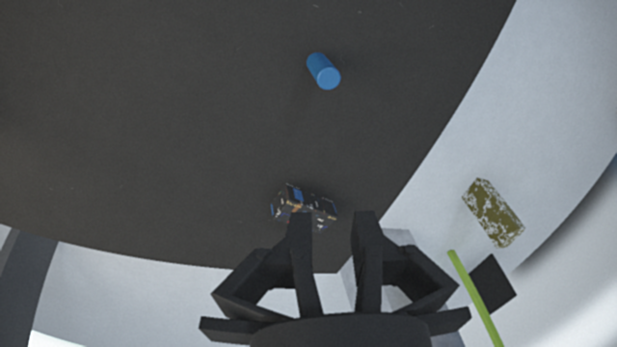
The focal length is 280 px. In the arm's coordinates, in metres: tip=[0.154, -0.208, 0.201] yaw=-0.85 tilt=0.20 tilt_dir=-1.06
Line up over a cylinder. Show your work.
Cylinder: pixel (323, 70)
Spot straight below the gripper: (283, 79)
Error right in the picture ≈ 0.030 m
Error up in the picture ≈ 0.025 m
Picture right, in the arm's axes = (cos(yaw), sin(yaw)) = (cos(-0.85), sin(-0.85)) = (0.660, -0.751)
Picture up, in the arm's axes = (-sin(yaw), cos(yaw)) = (0.751, 0.660)
Move = error right × picture right + error up × picture up = 0.030 × (0.660, -0.751) + 0.025 × (0.751, 0.660) = (0.039, -0.006) m
New position = tip + move = (0.154, -0.208) + (0.039, -0.006) = (0.193, -0.214) m
Length of the move = √(0.039² + (-0.006)²) = 0.039 m
Lined up before moving (within 0.02 m)? 0.039 ≥ 0.02, so no
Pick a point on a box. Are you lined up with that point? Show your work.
Box: pixel (303, 202)
Spot straight below the gripper: (283, 79)
Error right in the picture ≈ 0.012 m
Error up in the picture ≈ -0.159 m
Picture right, in the arm's axes = (cos(yaw), sin(yaw)) = (cos(-0.85), sin(-0.85)) = (0.660, -0.751)
Picture up, in the arm's axes = (-sin(yaw), cos(yaw)) = (0.751, 0.660)
Move = error right × picture right + error up × picture up = 0.012 × (0.660, -0.751) + (-0.159) × (0.751, 0.660) = (-0.111, -0.114) m
New position = tip + move = (0.154, -0.208) + (-0.111, -0.114) = (0.043, -0.322) m
Length of the move = √((-0.111)² + (-0.114)²) = 0.159 m
Lined up (within 0.02 m)? 0.159 ≥ 0.02, so no
